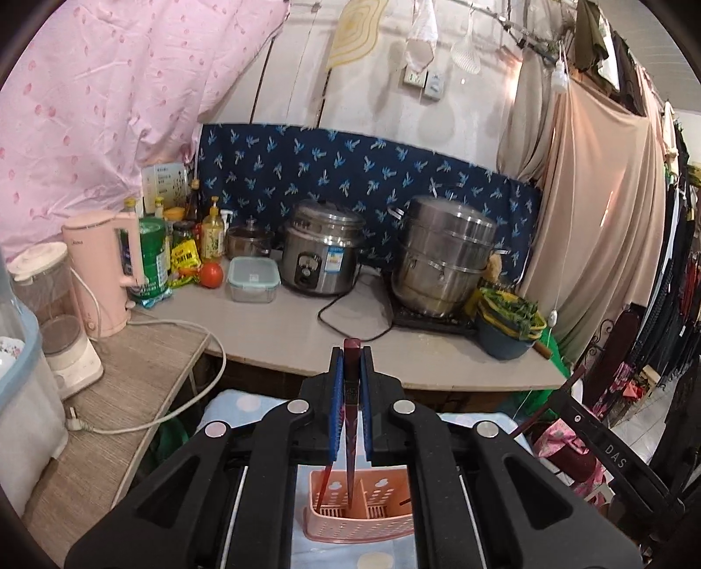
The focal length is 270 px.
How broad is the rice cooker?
Roughly 22.6 cm.

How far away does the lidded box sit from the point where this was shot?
Close to 69.8 cm.

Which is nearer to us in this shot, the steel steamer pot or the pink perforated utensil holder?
The pink perforated utensil holder, by the look of it.

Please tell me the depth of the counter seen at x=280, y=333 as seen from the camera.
Estimated at 62.4 cm.

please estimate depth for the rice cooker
The depth is 74.8 cm.

